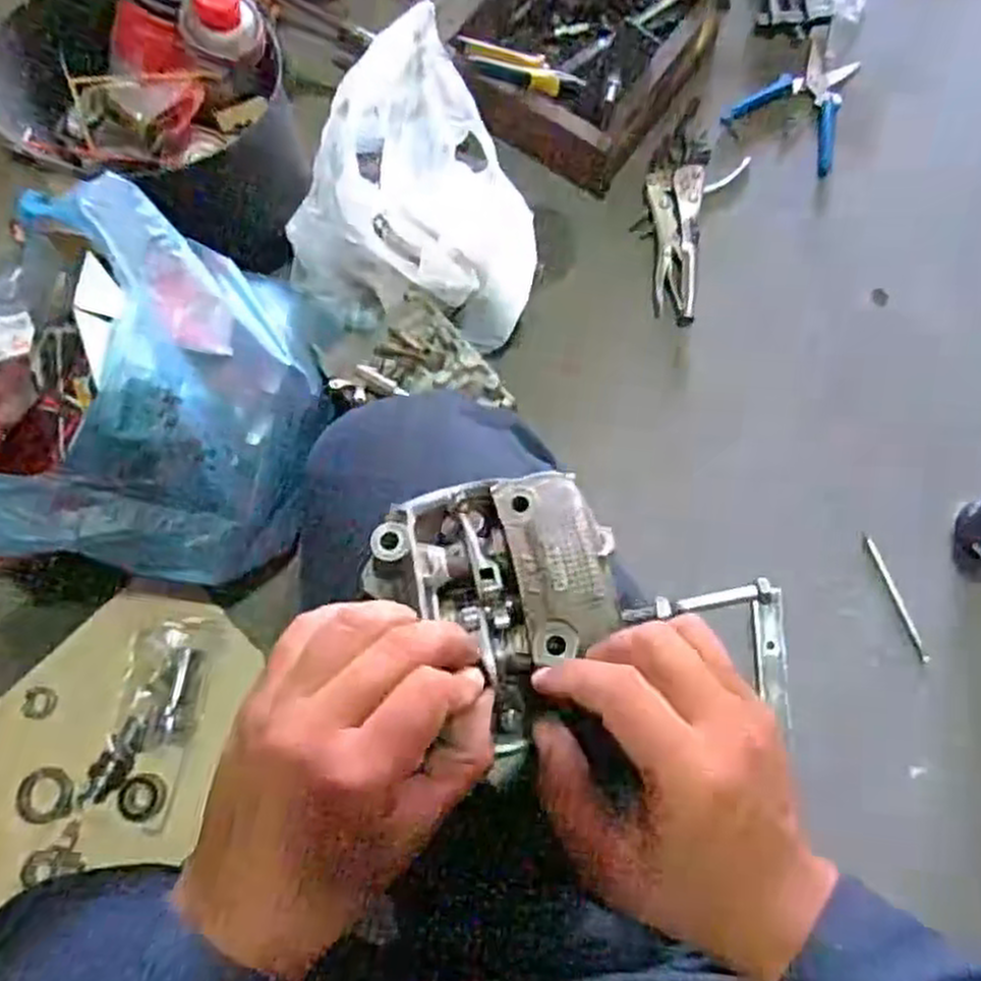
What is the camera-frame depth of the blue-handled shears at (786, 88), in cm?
90.9
